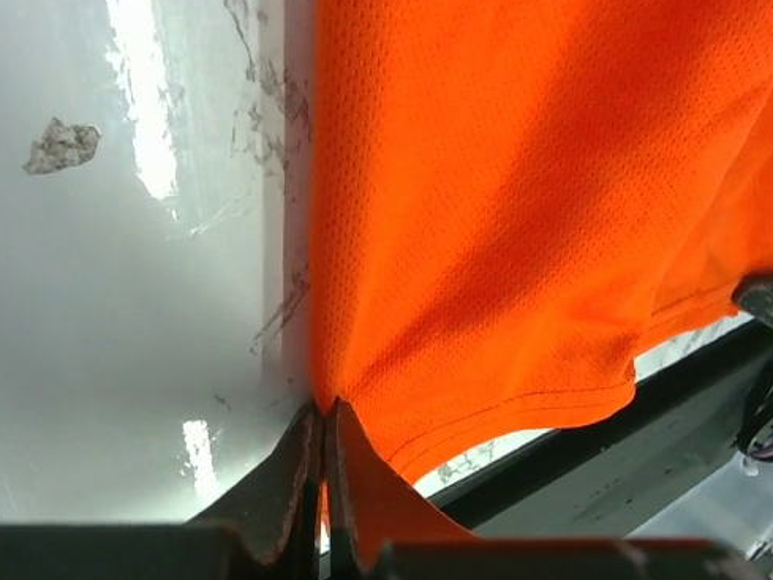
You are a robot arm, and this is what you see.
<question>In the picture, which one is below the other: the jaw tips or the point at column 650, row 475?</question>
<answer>The point at column 650, row 475 appears below the jaw tips in the picture.</answer>
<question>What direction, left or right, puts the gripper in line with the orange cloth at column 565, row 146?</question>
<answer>Hmm, right.</answer>
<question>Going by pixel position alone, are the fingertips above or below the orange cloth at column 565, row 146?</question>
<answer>In the image, the fingertips are below the orange cloth at column 565, row 146.</answer>
